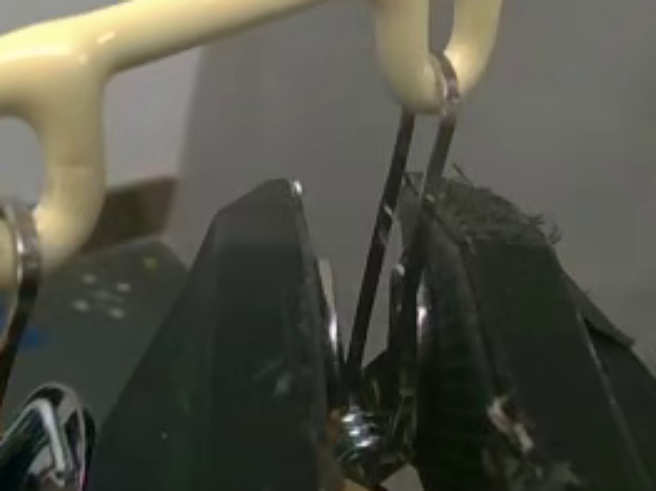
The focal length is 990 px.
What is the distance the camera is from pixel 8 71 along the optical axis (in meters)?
0.077

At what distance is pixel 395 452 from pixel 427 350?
1.3 cm

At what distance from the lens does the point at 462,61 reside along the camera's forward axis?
101mm

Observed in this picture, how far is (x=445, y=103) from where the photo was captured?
101 mm

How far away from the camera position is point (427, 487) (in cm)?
8.0

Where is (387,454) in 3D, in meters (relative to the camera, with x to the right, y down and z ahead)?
(0.005, 0.018, 0.090)

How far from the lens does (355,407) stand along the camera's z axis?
3.60 inches

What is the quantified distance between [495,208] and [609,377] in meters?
0.021

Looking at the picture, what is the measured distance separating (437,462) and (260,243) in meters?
0.022

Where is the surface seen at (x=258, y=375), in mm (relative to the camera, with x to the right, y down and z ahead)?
(-5, 9, 69)

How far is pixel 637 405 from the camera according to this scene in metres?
0.071

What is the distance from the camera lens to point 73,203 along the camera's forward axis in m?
0.085

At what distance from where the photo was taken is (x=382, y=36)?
0.094 m

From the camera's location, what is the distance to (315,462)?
0.064 m

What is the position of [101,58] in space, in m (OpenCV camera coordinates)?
(-0.019, -0.016, 0.080)
